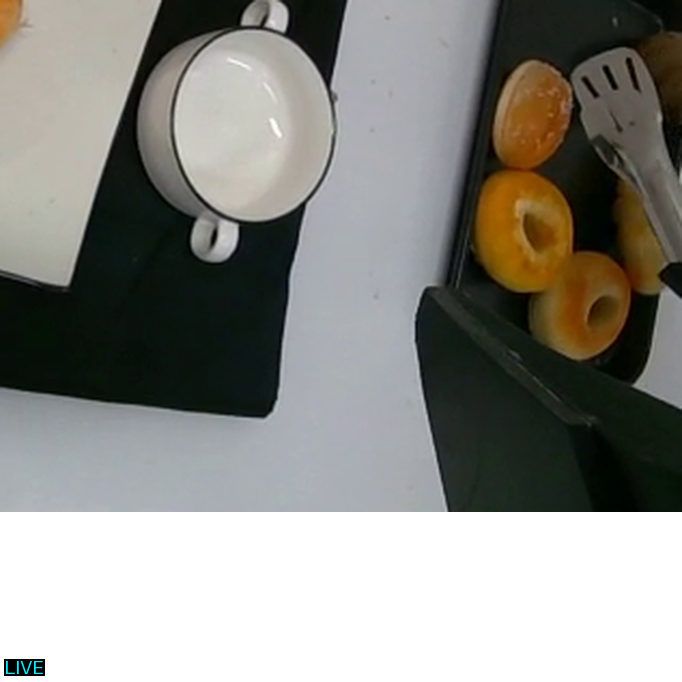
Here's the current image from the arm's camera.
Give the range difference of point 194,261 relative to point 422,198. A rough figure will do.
-127 mm
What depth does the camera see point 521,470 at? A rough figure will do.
106 mm
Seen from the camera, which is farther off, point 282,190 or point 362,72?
point 362,72
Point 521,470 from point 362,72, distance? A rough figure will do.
485 mm
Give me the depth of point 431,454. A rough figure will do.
634 mm
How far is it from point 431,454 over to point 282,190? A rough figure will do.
257 mm
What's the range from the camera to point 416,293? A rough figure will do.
612 mm
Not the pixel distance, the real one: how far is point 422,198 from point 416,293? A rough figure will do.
67 mm
